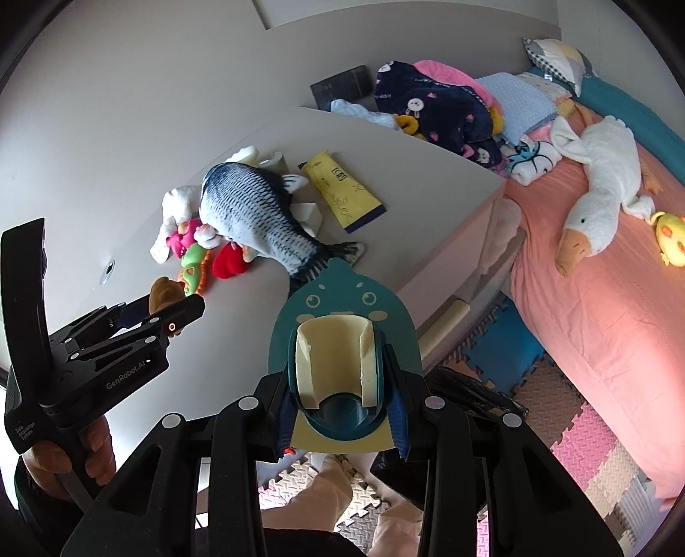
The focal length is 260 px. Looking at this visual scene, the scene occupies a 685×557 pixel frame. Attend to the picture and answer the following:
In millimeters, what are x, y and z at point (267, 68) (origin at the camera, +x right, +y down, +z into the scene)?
(-163, -476, 405)

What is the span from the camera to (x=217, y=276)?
0.950ft

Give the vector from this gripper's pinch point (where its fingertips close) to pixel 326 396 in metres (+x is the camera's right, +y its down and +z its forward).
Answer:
(-0.007, 0.005, -0.034)

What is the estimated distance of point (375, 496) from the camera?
26.74 inches

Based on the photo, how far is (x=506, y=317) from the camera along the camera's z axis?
2.851ft

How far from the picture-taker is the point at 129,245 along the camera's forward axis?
1.420ft

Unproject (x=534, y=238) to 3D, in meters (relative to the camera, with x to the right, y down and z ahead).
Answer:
(0.496, -0.129, 0.536)

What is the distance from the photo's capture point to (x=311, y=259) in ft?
0.740

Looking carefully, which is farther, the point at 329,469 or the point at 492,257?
the point at 329,469

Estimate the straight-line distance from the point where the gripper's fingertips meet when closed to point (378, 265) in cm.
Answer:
12.8

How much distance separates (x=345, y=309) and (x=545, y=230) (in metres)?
0.649

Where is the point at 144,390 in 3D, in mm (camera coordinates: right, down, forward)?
(-246, 128, 240)

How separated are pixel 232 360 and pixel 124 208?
474 millimetres

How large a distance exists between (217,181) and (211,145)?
0.981 ft

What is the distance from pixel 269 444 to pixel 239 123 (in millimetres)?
603

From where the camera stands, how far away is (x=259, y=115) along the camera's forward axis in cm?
47.5

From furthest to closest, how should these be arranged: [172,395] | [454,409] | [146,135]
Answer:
[146,135], [172,395], [454,409]

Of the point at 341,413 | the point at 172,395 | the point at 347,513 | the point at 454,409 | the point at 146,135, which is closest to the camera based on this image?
the point at 454,409

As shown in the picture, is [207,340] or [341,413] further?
[207,340]

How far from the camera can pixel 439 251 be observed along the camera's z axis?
0.787ft

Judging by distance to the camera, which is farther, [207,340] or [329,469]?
[329,469]

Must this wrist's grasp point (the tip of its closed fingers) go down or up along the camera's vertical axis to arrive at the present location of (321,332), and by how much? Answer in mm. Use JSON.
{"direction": "up", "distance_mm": 19}

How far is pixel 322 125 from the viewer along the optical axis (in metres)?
0.412

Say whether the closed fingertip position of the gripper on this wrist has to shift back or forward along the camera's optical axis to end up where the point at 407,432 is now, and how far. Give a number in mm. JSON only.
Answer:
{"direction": "back", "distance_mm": 61}

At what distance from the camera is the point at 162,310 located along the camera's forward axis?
5.72 inches

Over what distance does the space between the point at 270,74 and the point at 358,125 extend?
271 mm

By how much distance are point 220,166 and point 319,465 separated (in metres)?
0.909
